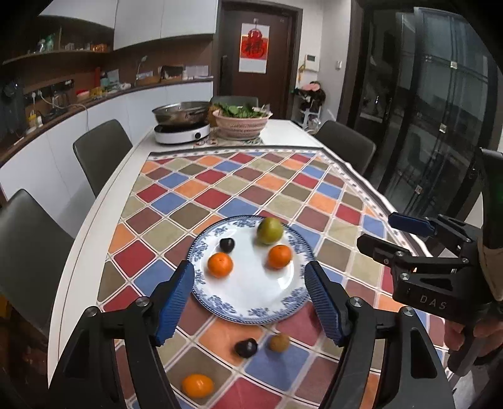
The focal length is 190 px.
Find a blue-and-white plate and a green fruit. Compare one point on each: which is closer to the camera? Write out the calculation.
Blue-and-white plate: pixel (251, 292), depth ≈ 28.0 cm
Green fruit: pixel (269, 231), depth ≈ 33.0 cm
Depths: 28.0 < 33.0
Closer to the camera: blue-and-white plate
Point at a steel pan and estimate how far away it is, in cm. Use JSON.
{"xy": [180, 115], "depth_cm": 64.0}
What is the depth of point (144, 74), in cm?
143.3
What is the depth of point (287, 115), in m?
2.164
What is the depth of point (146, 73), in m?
1.435
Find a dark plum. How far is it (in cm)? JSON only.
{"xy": [226, 244], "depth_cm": 32.6}
